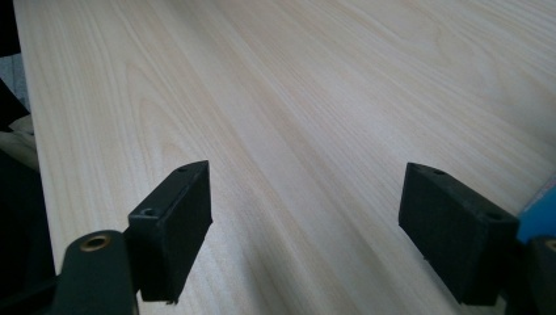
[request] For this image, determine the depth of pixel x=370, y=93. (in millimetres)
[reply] 161 mm
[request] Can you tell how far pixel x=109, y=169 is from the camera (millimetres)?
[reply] 155 mm
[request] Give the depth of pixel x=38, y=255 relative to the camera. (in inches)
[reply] 7 in
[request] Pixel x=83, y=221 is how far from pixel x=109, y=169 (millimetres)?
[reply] 29 mm
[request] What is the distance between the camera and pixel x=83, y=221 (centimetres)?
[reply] 14 cm
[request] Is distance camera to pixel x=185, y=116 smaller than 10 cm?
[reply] No
